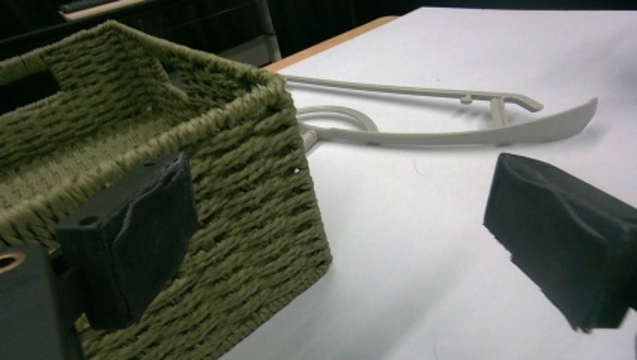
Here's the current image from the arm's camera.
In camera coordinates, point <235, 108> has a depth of 11.9 cm.
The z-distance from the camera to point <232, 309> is 15.7 cm.
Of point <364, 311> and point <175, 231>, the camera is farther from point <364, 311>.
